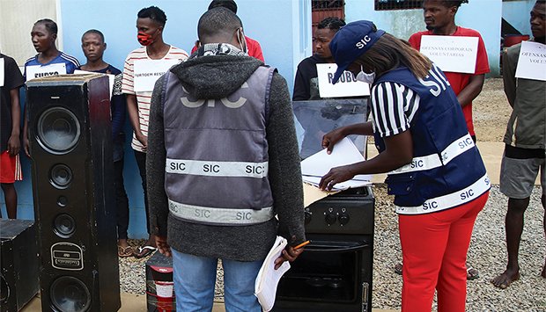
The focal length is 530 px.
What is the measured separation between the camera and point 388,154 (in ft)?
7.20

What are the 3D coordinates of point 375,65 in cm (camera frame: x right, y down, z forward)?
(42, -37, 217)

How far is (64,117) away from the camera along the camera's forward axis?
8.57ft

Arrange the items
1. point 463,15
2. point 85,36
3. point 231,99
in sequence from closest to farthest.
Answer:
point 231,99
point 85,36
point 463,15

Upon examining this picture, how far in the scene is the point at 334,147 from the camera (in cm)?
269

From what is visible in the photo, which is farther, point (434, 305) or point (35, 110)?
point (434, 305)

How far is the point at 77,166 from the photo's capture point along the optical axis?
2.63 metres

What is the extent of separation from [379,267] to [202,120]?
242 centimetres

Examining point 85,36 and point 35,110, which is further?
point 85,36

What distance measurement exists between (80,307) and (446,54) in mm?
2644

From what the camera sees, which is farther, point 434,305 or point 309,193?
point 434,305

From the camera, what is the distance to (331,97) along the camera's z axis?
3.65 metres

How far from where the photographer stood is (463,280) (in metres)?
2.48

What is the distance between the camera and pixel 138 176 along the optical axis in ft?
14.7

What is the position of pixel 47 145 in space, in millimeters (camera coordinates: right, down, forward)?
(-1121, -53, 2643)

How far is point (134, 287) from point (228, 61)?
2313mm

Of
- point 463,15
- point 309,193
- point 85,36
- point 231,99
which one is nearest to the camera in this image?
point 231,99

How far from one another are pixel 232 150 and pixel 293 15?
8.10 ft

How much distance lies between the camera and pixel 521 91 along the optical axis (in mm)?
3467

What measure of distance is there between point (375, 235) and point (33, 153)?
2.86 metres

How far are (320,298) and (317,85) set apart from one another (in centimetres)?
162

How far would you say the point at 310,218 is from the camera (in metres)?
2.46

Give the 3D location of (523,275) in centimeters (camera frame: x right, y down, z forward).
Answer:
(174, 83, 369)
